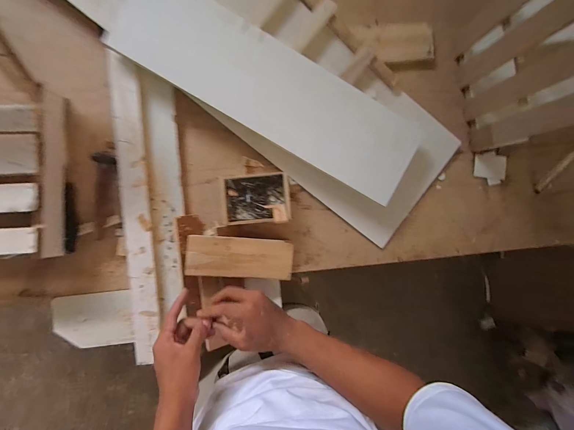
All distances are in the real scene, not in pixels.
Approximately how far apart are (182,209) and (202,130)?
0.183 metres

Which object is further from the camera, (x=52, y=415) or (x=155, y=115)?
(x=52, y=415)

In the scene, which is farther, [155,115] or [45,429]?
[45,429]

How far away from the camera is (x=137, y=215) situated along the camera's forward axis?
54.6cm

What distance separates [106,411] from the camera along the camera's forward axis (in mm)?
1278

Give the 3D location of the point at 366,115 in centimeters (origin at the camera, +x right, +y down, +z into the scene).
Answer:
(18.3, -22.9, 60.4)

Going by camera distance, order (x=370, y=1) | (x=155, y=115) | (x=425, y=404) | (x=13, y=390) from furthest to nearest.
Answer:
(x=13, y=390) > (x=370, y=1) > (x=155, y=115) > (x=425, y=404)

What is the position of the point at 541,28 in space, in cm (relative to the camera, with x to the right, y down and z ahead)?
(43.7, -32.0, 45.1)

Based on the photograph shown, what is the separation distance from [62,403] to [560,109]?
2102 mm

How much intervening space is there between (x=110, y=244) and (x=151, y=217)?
0.116 meters

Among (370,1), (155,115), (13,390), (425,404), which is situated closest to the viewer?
(425,404)

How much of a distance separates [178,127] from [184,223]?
210 mm

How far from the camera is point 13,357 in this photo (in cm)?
122.0

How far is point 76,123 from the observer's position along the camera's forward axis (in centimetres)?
56.6

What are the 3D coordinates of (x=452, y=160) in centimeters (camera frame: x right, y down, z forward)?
(40.5, -13.4, 64.3)

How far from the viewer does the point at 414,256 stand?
24.35 inches

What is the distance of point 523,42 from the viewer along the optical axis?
1.613 ft

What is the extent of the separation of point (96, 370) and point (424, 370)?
1.725 metres

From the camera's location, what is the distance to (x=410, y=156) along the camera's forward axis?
1.887 feet

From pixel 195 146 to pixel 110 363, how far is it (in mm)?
1321

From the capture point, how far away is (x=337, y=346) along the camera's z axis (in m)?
0.400

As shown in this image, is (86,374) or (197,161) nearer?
(197,161)

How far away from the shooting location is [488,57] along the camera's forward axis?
564 mm
